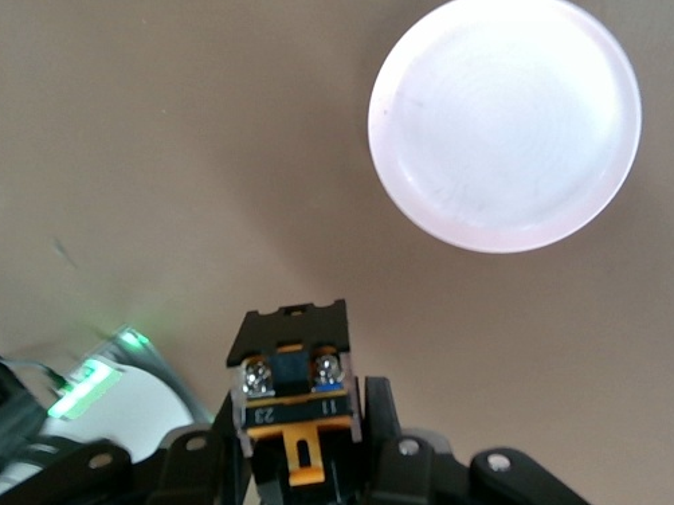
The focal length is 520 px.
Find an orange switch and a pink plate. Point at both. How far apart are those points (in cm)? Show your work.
Orange switch: at (300, 408), depth ≈ 11.9 cm
Pink plate: at (505, 121), depth ≈ 37.3 cm
Difference across the image ≈ 16.6 cm
Depth difference = 37.3 − 11.9 = 25.4 cm
Straight-line distance = √(difference across the image² + depth difference²) = √(16.6² + 25.4²) = 30.3 cm
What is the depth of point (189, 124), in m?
0.470
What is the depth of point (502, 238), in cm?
39.6
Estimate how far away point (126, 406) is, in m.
0.573
